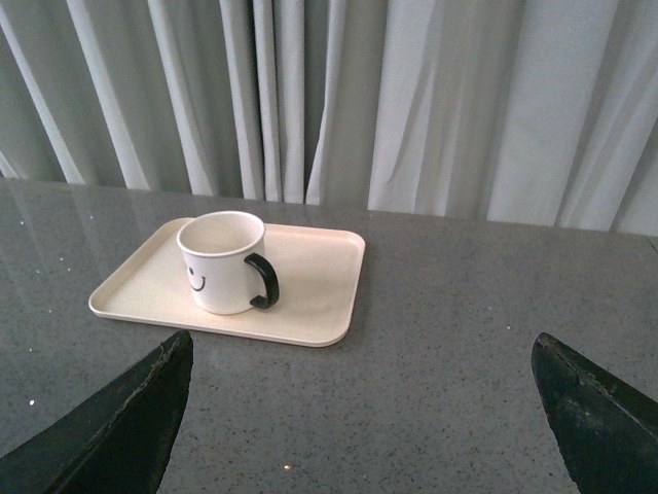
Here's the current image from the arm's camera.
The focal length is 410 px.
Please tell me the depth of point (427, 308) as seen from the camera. Approx. 47.5 centimetres.
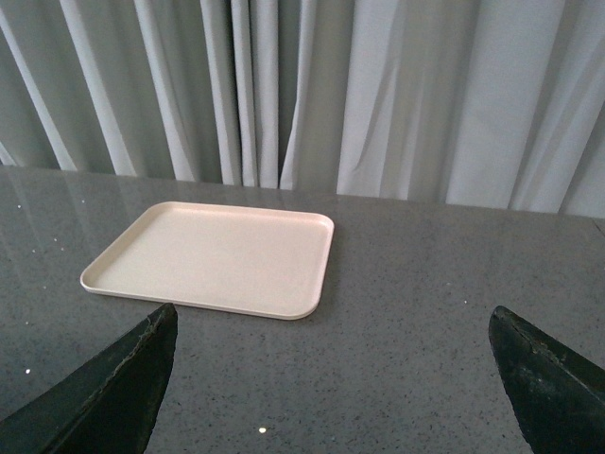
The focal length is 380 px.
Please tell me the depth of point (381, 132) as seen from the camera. Approx. 59.1 centimetres.
